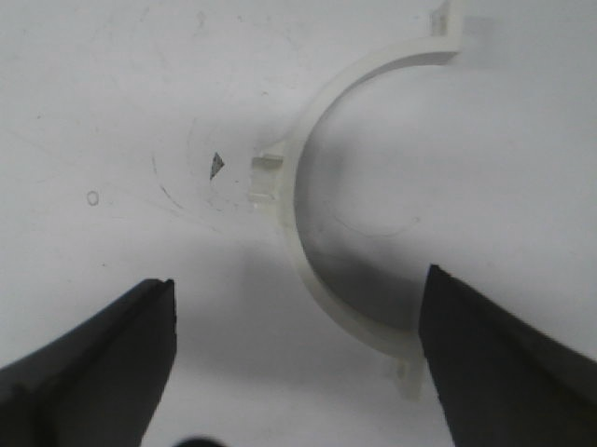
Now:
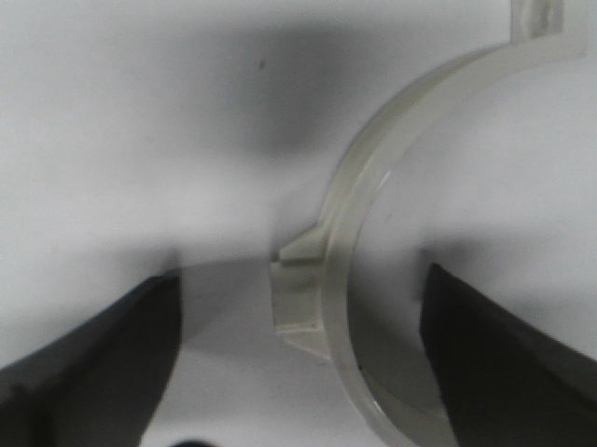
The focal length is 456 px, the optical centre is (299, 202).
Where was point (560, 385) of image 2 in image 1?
on the gripper
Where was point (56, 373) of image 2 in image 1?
on the gripper
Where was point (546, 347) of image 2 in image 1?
on the gripper
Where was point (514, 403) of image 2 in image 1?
on the gripper
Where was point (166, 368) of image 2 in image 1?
on the gripper
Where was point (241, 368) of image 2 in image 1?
out of view
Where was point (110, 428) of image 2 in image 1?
on the gripper
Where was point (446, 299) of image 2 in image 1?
on the gripper
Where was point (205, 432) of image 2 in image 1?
out of view
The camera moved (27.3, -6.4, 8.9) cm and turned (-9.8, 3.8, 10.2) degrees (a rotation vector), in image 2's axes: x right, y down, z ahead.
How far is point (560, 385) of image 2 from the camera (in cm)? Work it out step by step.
In image 1: it moves with the camera, so can't triangulate
Estimated depth ≈ 7.0 cm
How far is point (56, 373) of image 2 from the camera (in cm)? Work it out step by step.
In image 1: it moves with the camera, so can't triangulate
Estimated depth ≈ 6.9 cm
